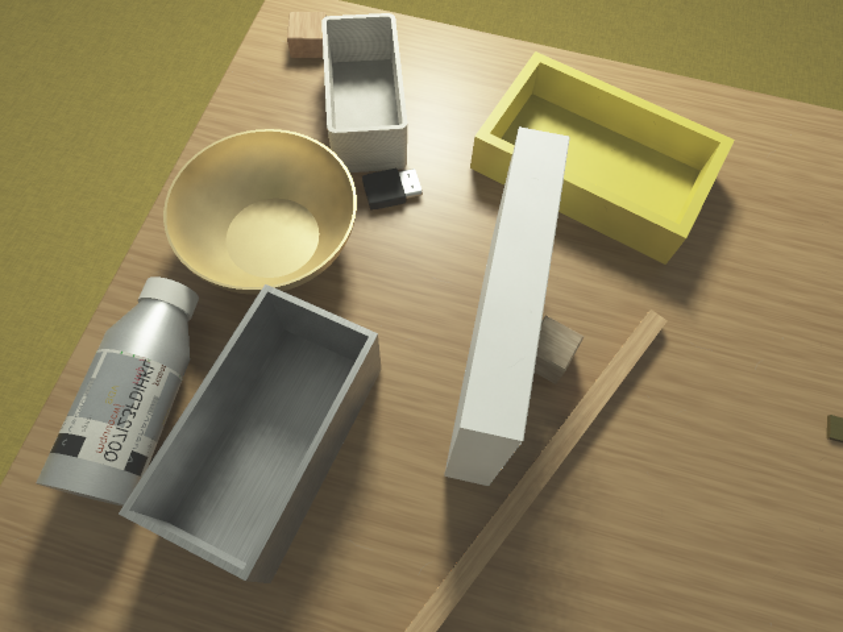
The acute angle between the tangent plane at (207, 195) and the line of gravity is 39 degrees.
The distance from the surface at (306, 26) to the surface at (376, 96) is 7.4 cm.
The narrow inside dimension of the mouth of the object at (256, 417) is 6.0 cm.
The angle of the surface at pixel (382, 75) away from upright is 90 degrees.
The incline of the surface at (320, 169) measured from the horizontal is 59 degrees.
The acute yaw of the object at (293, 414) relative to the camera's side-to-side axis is 65 degrees.
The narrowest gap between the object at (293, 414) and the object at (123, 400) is 1.2 cm.
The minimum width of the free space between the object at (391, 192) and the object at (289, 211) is 2.2 cm.
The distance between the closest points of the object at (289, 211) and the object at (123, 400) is 0.8 cm.
